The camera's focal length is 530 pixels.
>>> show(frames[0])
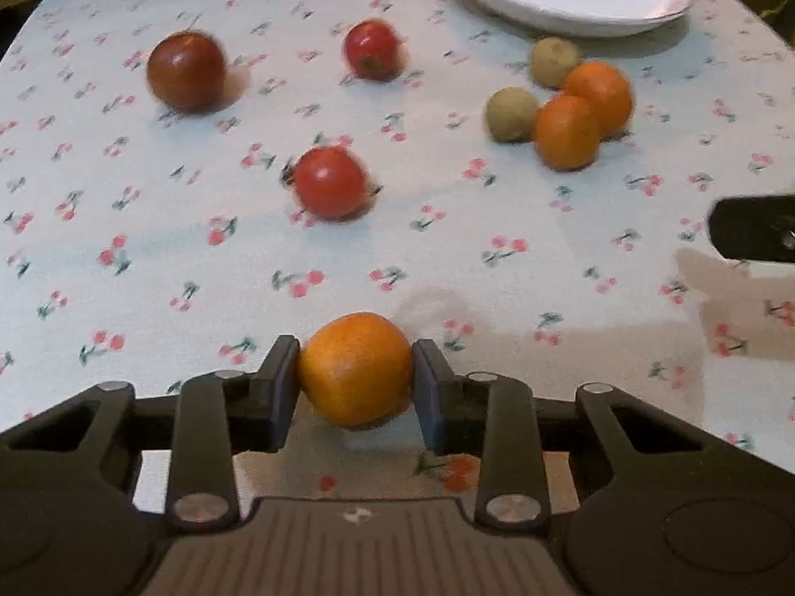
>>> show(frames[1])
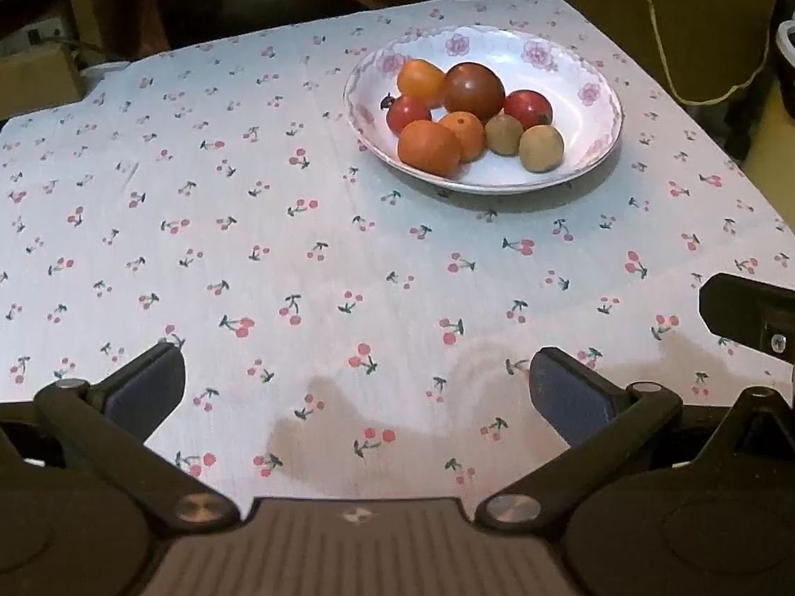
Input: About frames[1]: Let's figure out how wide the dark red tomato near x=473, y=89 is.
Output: Around 4.1 cm, I'd say.
